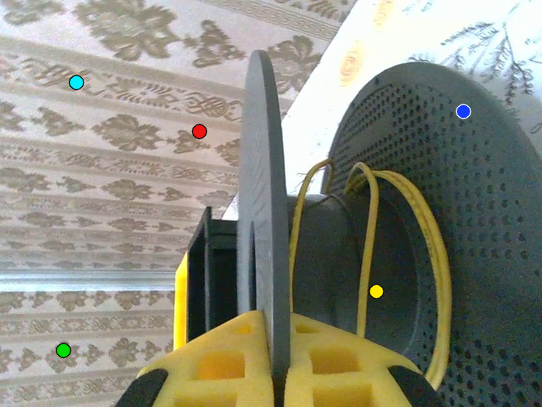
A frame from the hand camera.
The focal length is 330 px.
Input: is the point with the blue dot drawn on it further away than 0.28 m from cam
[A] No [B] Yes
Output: [A]
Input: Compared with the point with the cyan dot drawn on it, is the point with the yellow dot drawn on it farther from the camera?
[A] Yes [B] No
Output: [B]
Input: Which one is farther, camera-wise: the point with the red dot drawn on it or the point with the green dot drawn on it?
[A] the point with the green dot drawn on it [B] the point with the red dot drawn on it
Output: [A]
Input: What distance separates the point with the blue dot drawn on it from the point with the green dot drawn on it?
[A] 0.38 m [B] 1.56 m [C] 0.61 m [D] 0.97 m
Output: [D]
